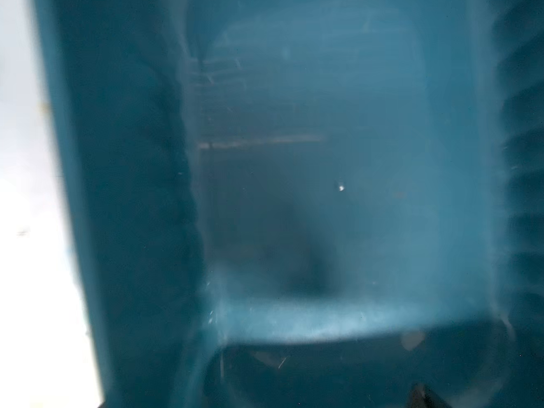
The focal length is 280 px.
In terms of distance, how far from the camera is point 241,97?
0.13 meters

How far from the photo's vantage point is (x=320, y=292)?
0.13 meters

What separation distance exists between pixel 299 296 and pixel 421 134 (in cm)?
8.9

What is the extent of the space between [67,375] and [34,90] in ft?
0.44

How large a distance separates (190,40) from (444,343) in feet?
0.59

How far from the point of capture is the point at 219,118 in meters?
0.13

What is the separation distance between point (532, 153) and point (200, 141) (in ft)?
0.47

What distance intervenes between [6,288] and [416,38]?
0.748ft

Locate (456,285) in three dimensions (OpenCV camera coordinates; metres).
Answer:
(0.088, 0.037, 0.130)

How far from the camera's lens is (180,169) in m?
0.13

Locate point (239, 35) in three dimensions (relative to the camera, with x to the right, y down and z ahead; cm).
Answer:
(-1.5, -6.9, 13.3)

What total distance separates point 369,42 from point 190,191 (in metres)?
0.10

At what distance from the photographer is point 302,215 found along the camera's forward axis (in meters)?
0.13

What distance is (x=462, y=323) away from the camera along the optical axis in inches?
5.13

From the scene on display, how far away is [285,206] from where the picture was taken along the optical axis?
0.429 feet

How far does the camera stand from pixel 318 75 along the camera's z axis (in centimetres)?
13.2

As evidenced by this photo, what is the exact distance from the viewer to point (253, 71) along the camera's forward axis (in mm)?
133

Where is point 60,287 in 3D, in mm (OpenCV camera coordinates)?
(-109, 40, 138)
